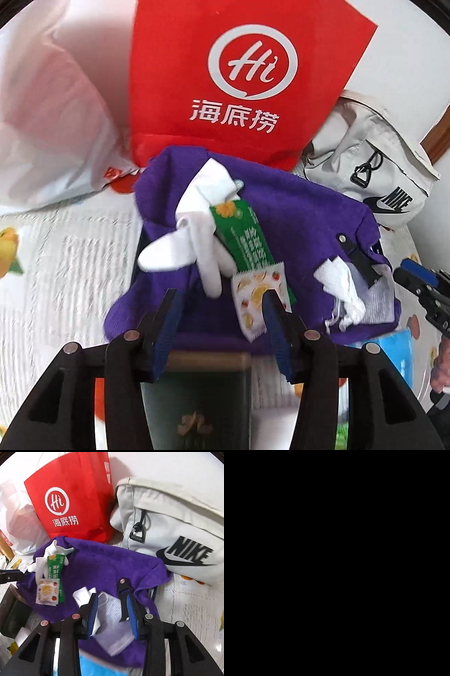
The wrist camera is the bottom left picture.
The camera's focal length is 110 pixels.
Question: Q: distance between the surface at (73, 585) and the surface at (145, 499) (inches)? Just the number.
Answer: 9.0

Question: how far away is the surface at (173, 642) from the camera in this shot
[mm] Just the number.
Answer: 52

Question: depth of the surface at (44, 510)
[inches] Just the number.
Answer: 9.4

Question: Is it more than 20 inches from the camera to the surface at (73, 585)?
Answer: no

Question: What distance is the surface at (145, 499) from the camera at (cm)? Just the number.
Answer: 15.6

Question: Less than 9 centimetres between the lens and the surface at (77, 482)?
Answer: no

